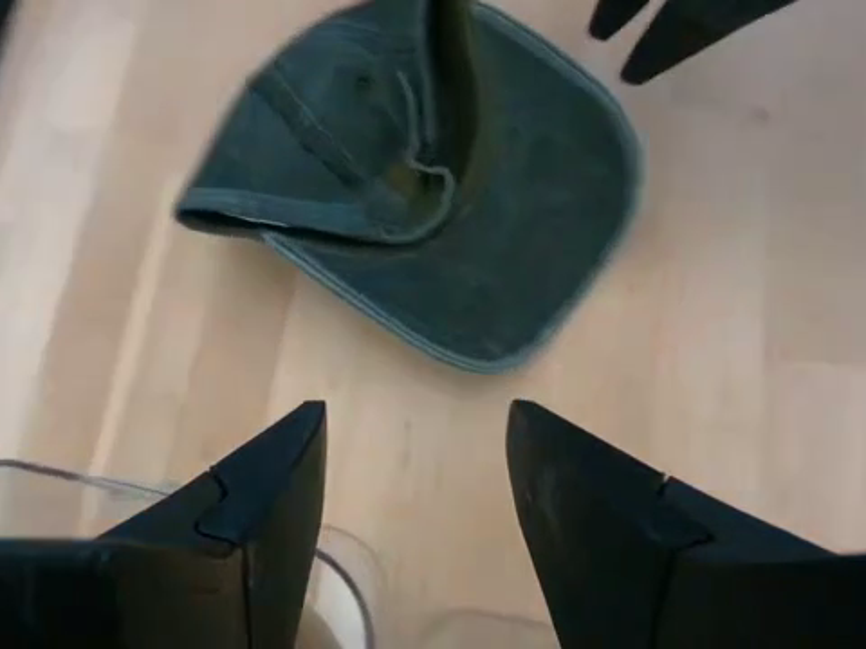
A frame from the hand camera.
Is the separation between the cap seen at (414, 181) and the tool tip below 0.1 meters? Answer yes or no.
no
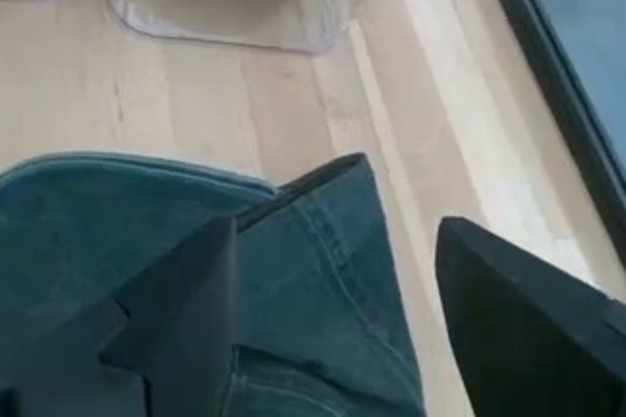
Is the separation between the cloth seen at (85, 234) and the tool tip below 0.1 meters? Answer yes or no.
no
